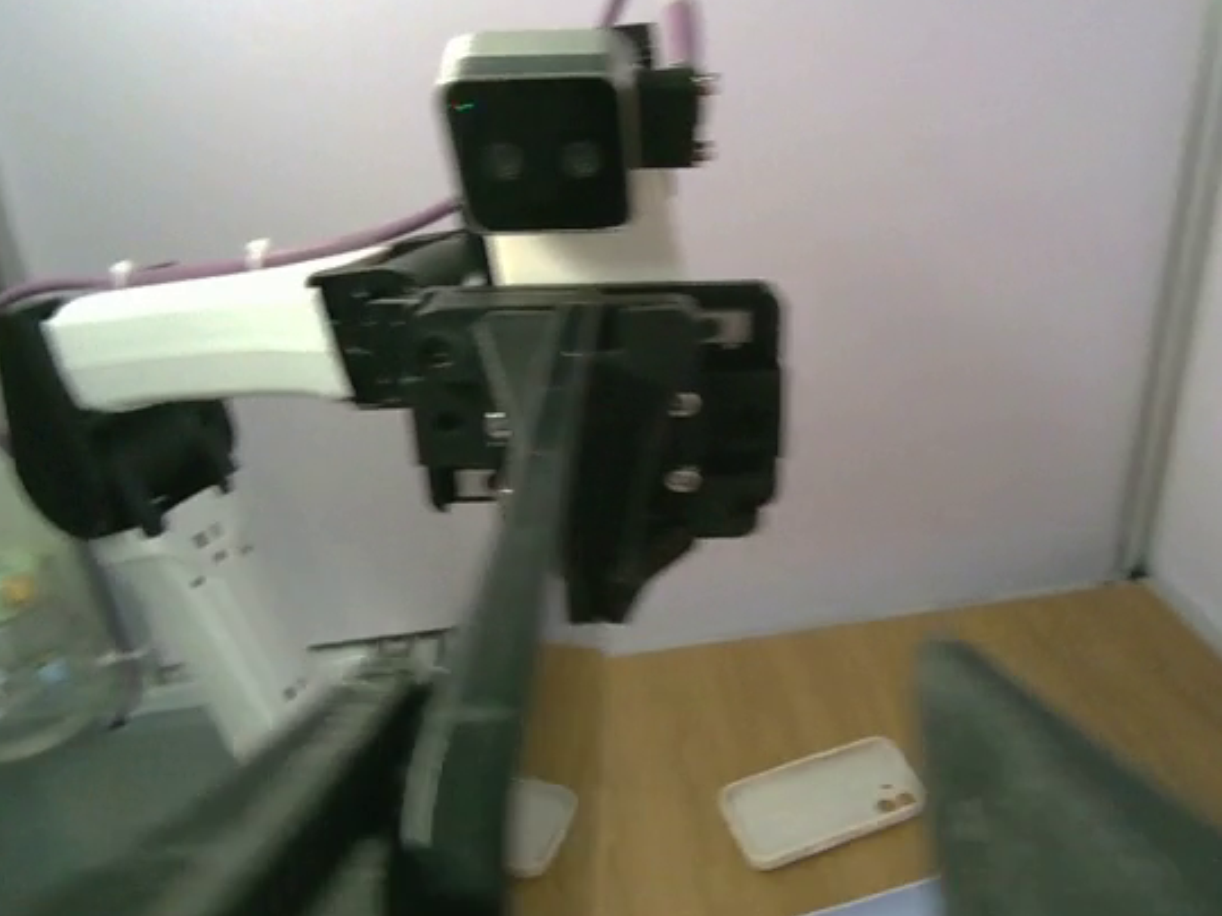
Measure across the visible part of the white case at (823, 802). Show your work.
Real span: about 7.3 cm
Opposite edges: (807, 758), (838, 843)
Span in pixels = sqrt((838 - 807)^2 + (843 - 758)^2) = 90 px
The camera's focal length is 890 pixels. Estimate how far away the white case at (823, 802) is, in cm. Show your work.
Depth = focal length * real span / span in pixels = 890 * 7.3 / 90 = 72.2 cm
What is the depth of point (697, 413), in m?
0.23
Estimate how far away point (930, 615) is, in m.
0.88
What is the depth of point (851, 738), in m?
0.74
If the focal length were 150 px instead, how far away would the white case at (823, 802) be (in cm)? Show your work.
Depth = focal length * real span / span in pixels = 150 * 7.3 / 90 = 12.2 cm
